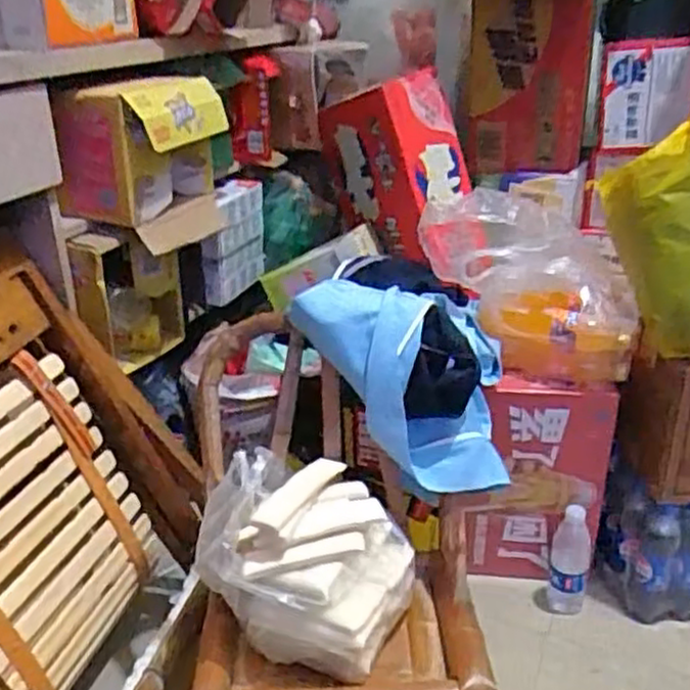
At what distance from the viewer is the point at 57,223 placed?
117.2 centimetres

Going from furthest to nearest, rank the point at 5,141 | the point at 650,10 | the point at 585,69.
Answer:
1. the point at 650,10
2. the point at 585,69
3. the point at 5,141

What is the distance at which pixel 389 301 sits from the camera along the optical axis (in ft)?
3.307

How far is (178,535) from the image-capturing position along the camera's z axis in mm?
1222

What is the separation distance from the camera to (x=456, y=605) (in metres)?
0.967

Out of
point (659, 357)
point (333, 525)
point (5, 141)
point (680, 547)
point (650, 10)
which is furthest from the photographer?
point (650, 10)

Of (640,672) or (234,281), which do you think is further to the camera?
(234,281)

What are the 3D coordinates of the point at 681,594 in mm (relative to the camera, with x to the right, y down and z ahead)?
(561, 417, 1267)

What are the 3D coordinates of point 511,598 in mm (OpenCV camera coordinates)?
(296, 452, 1340)

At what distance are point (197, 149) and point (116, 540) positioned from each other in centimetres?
68.0

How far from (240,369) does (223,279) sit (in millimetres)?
202

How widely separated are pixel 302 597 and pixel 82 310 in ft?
2.225

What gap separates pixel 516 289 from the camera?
1267mm

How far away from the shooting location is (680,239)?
1097 millimetres

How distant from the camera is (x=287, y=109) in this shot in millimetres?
1653

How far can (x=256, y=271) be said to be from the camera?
5.653ft

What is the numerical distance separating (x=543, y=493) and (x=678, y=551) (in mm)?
229

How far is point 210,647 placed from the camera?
36.71 inches

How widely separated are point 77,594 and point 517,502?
0.747 metres

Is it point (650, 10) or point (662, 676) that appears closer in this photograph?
point (662, 676)

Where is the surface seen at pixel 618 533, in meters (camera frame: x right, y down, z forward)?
(0.468, 0.322, 1.295)

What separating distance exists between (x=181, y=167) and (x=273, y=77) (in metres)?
0.386

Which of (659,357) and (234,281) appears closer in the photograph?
(659,357)
